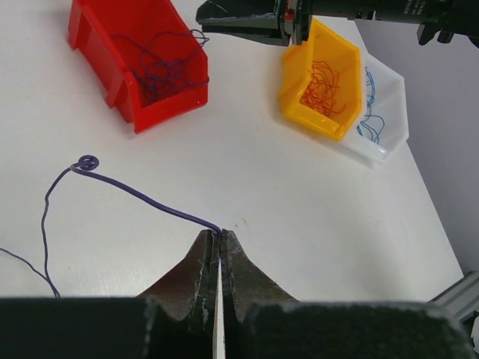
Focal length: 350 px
If the yellow bin at pixel (326, 55) were shoved to the left across the picture, would it head toward the edge or the middle? Answer in JSON. Answer: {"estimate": "the middle"}
To tow the yellow bin at pixel (326, 55) closer to the centre of the photo, which side of it should the rope be tied to, left or right? Answer in JSON. Answer: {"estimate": "left"}
